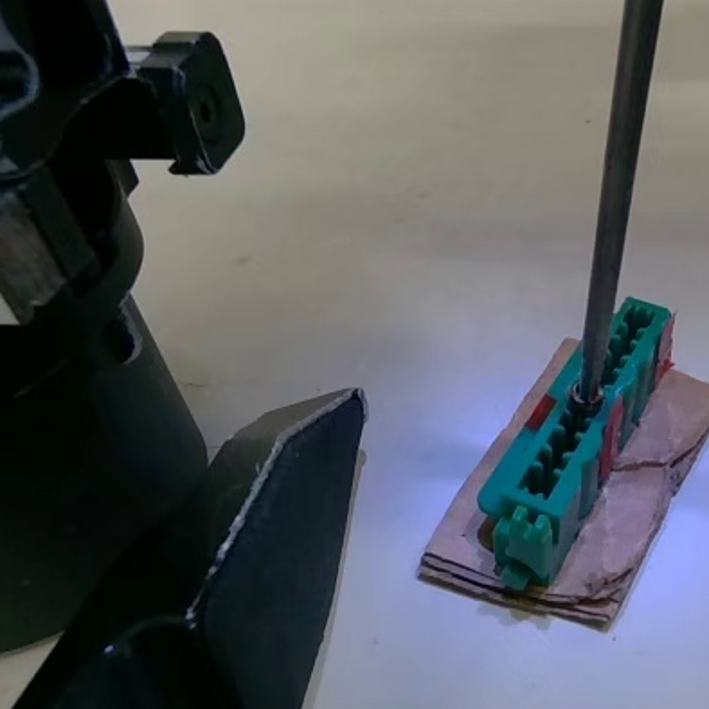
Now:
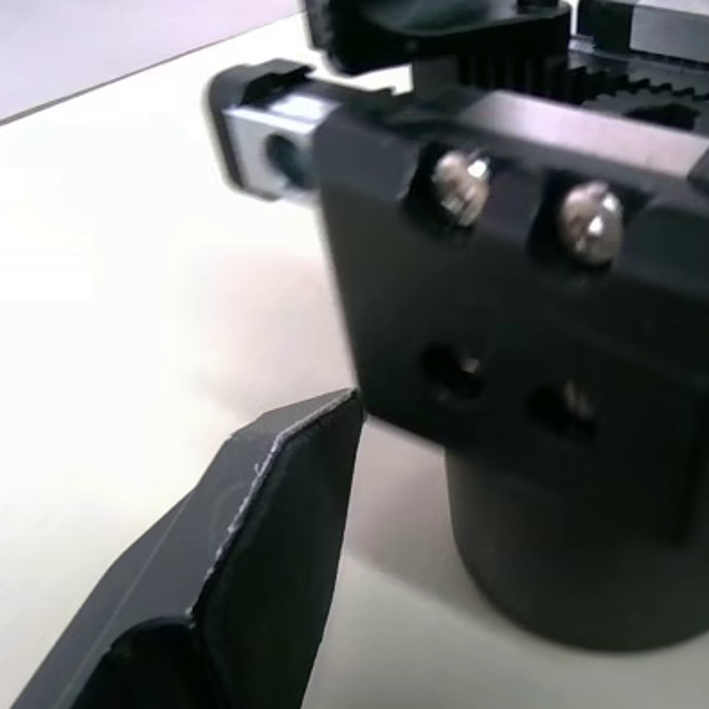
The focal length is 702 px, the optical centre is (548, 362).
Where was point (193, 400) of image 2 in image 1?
out of view
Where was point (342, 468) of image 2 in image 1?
on the gripper
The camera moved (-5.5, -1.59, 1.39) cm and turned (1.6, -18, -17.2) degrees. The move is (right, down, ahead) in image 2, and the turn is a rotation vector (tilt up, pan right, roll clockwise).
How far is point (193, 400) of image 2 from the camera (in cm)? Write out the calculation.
In image 1: out of view, so can't triangulate
Depth ≈ 12.3 cm
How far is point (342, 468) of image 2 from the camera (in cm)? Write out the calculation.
In image 1: it moves with the camera, so can't triangulate
Depth ≈ 8.9 cm
